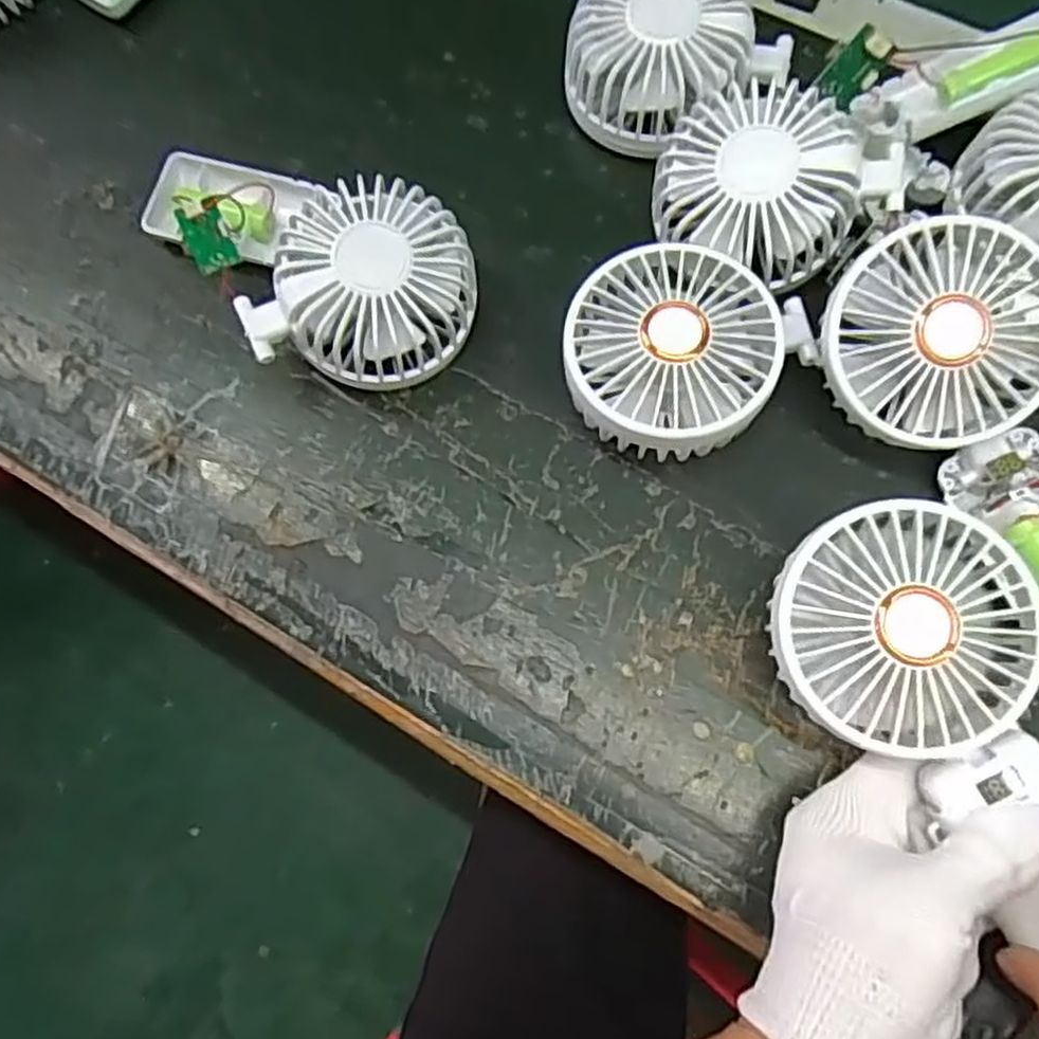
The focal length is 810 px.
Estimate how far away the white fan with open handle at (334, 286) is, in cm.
36.3
